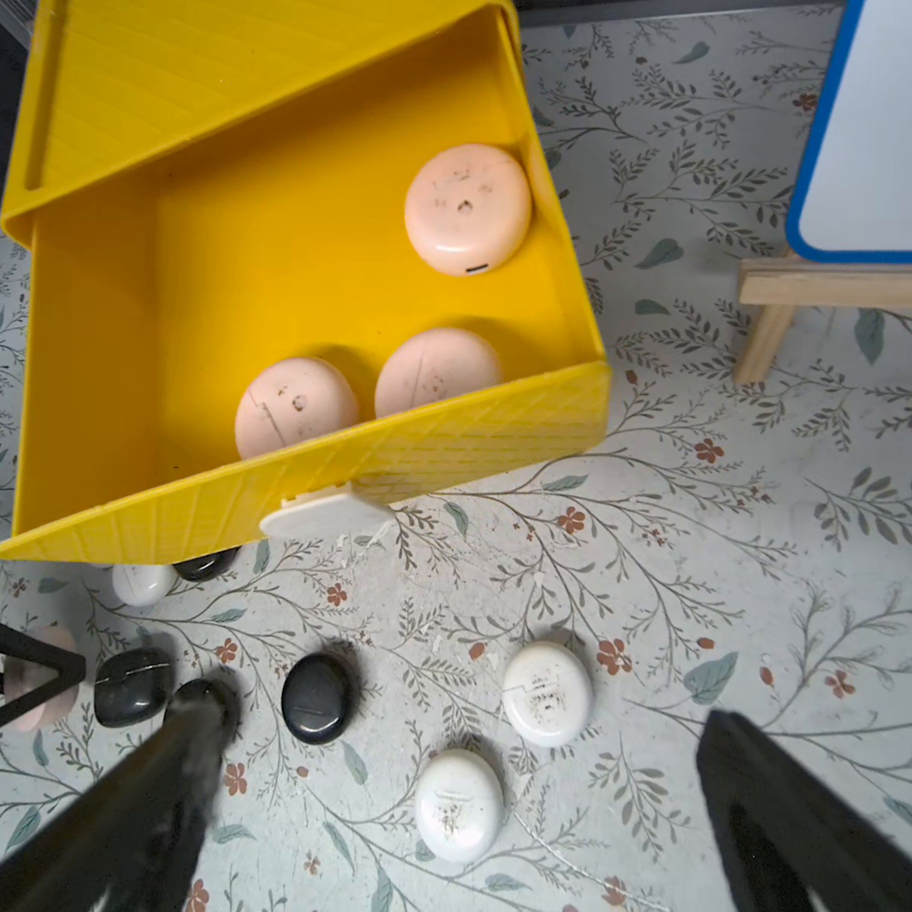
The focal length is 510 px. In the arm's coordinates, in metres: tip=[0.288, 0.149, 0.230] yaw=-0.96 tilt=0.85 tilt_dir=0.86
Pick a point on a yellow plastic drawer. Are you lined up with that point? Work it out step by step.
Yellow plastic drawer: pixel (224, 258)
Where the gripper would land if lowered straight down: (563, 681)
Offset right in the image: about -0.133 m
Offset up in the image: about 0.173 m
Image right, in the arm's axes = (cos(yaw), sin(yaw)) = (cos(-0.96), sin(-0.96)) = (0.574, -0.819)
Image up, in the arm's axes = (-sin(yaw), cos(yaw)) = (0.819, 0.574)
Move = offset right * image right + offset up * image up = -0.133 * (0.574, -0.819) + 0.173 * (0.819, 0.574) = (0.065, 0.208) m
Goal = tip + move = (0.288, 0.149) + (0.065, 0.208) = (0.353, 0.357) m
Distance to move = sqrt(0.065^2 + 0.208^2) = 0.218 m
Lined up (within 0.02 m)? 0.218 >= 0.02, so no
